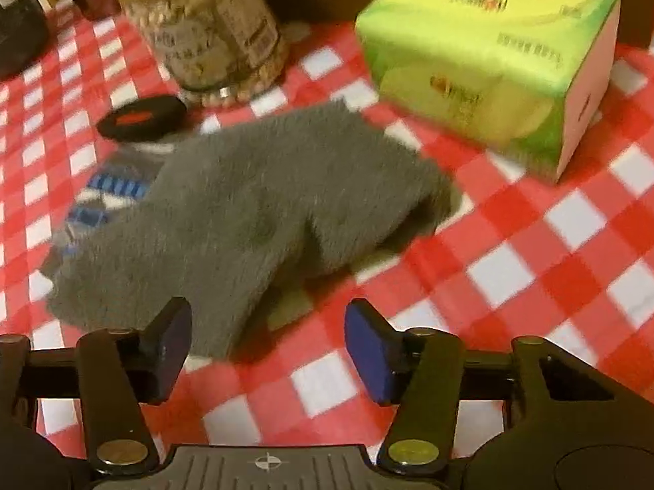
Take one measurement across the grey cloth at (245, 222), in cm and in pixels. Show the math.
True span ≈ 21.5 cm
Endpoints: (80, 327), (385, 135)
Span in the image = √((385 − 80)² + (327 − 135)²) = 360 px
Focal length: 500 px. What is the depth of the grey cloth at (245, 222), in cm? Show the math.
Distance = focal length × true span / span in the image = 500 × 21.5 / 360 = 29.9 cm
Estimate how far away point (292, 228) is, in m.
0.255
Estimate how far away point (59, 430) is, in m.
0.267
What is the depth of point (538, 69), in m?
0.199
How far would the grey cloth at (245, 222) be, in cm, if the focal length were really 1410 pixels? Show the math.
Distance = focal length × true span / span in the image = 1410 × 21.5 / 360 = 84.2 cm
